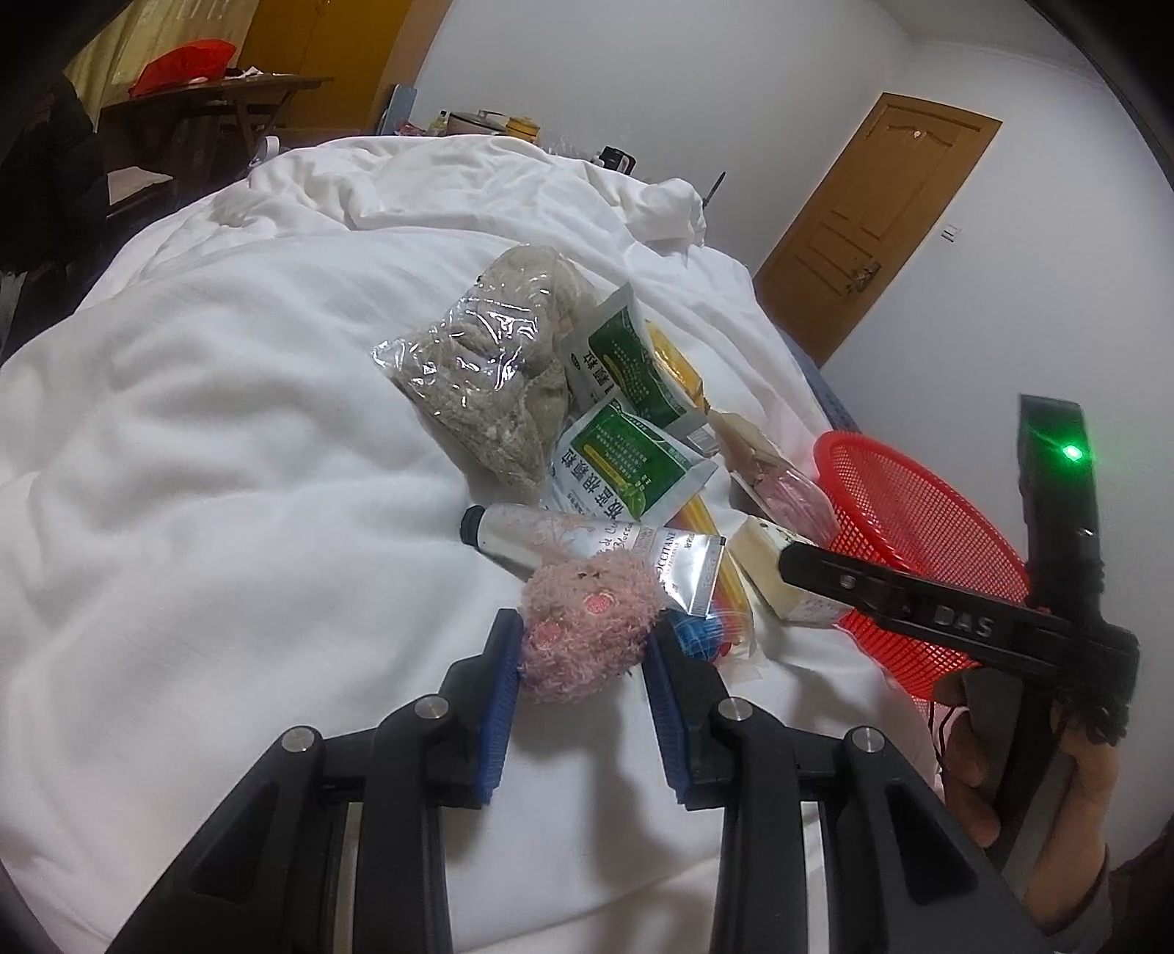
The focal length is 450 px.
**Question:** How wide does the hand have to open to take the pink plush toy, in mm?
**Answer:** 31

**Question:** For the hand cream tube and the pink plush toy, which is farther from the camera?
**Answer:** hand cream tube

